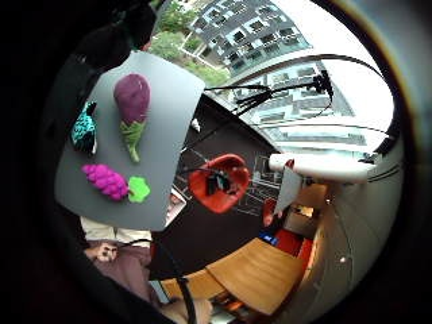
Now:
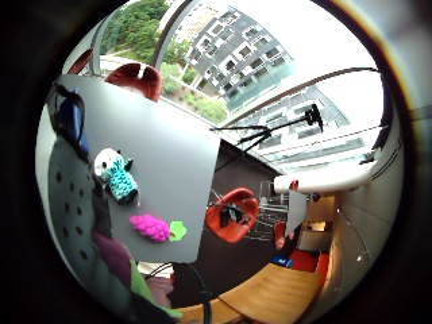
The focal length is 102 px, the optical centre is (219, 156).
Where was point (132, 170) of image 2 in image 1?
[95, 114]
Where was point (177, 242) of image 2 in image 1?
[138, 203]
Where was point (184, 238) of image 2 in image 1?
[146, 199]
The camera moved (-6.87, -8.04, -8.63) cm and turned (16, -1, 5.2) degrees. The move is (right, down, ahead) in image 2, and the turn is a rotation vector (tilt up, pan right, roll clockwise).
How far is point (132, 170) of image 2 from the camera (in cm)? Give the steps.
In image 1: (95, 114)
Lens distortion: too large to triangulate
Estimated depth: about 23.8 cm
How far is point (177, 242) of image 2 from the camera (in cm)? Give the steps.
In image 1: (138, 203)
Lens distortion: too large to triangulate
Estimated depth: about 26.2 cm
